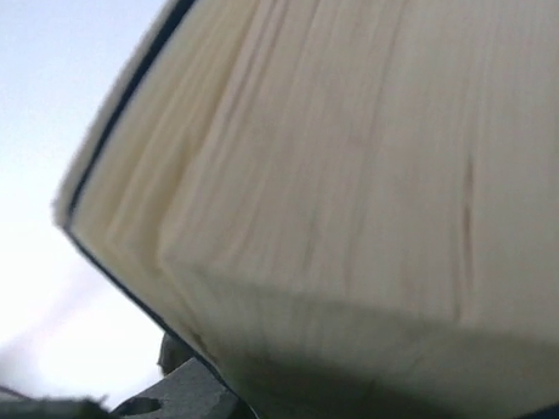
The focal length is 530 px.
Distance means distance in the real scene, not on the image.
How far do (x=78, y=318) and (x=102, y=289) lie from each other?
0.07 meters

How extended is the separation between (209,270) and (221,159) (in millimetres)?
14

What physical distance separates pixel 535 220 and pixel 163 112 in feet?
0.15

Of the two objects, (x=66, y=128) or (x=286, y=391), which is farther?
(x=66, y=128)

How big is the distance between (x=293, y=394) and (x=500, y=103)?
0.158ft

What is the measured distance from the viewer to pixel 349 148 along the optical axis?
0.206 feet

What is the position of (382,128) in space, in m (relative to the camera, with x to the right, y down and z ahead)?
(0.012, -0.010, 0.063)

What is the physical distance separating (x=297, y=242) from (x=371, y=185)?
0.01 metres

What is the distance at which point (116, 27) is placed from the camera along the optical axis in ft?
2.38

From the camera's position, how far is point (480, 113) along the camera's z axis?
6.0cm

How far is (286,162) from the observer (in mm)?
64

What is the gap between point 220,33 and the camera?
7.1 centimetres

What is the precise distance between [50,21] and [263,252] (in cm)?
79.5

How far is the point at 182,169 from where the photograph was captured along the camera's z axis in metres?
0.07

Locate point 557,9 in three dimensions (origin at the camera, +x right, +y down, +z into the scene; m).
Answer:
(0.034, -0.025, 0.063)

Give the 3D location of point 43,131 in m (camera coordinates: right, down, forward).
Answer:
(-0.335, -0.110, 0.793)

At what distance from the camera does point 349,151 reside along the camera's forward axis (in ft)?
0.21

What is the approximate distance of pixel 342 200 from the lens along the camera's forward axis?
6.1cm

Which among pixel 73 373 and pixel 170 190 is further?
pixel 73 373

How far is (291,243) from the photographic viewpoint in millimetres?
61

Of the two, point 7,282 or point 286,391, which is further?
point 7,282
